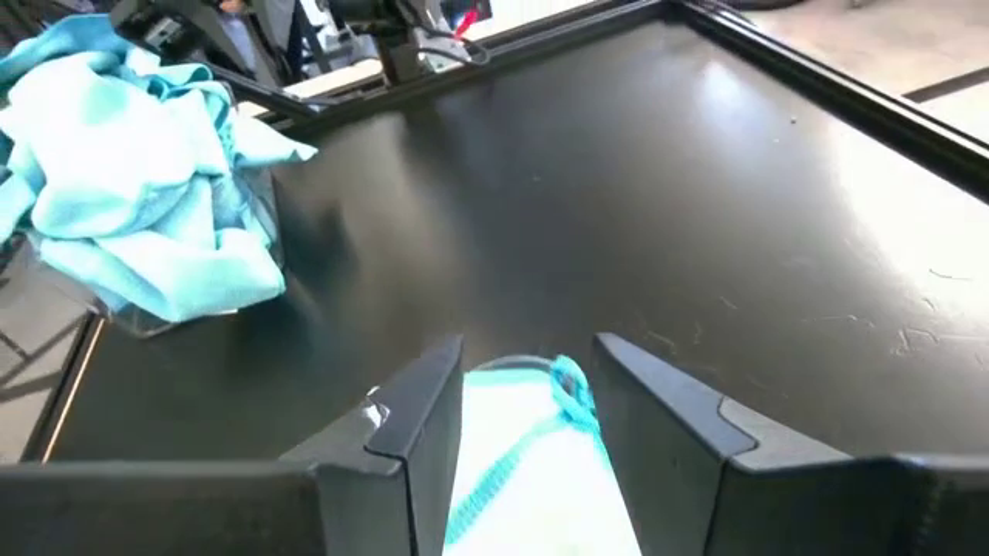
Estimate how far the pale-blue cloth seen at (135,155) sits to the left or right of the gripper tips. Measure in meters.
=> Should be 0.256m to the left.
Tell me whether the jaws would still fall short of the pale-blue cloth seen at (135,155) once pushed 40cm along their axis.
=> No
